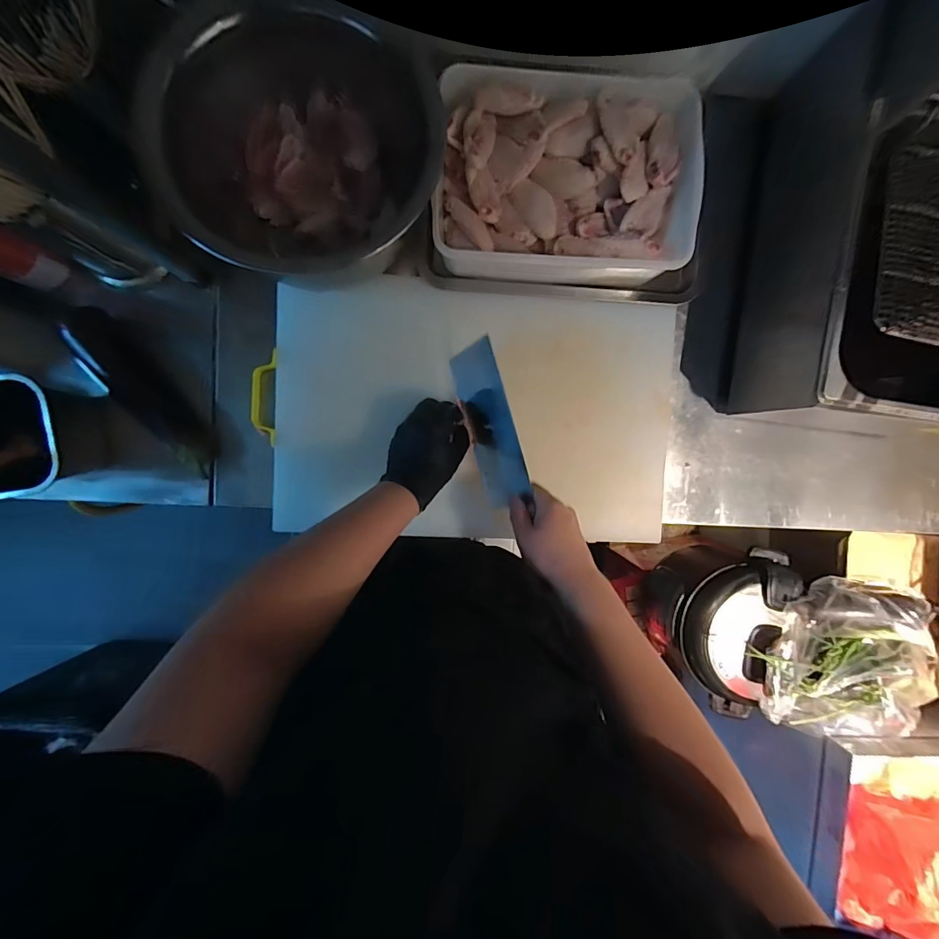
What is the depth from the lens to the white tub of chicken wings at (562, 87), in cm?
54.3
